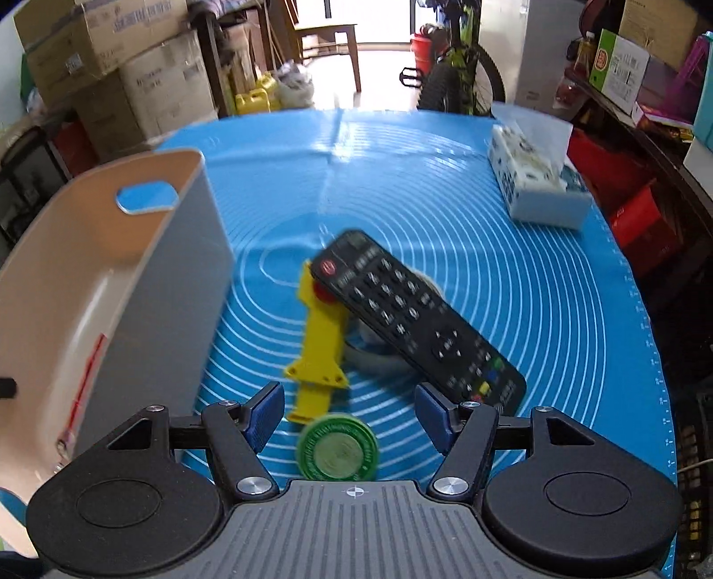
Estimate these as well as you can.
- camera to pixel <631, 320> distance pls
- Approximately 0.238 meters.
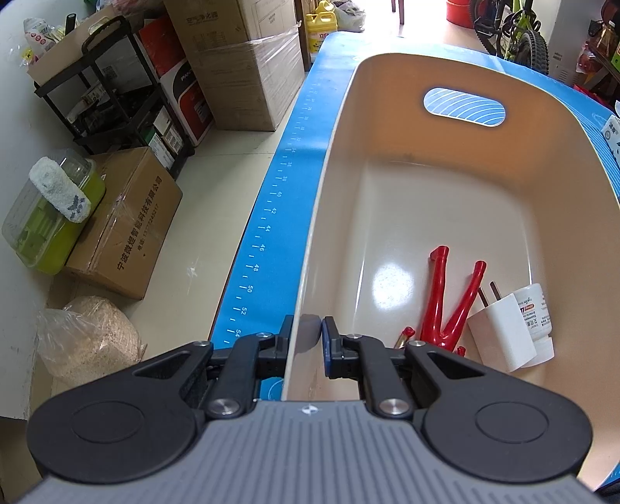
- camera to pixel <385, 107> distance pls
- Approximately 0.227 meters.
